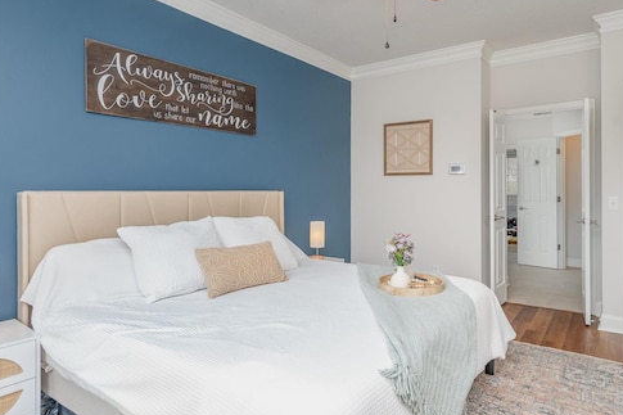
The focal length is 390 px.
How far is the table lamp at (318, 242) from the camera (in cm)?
399.6
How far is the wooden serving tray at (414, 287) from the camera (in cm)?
233.3
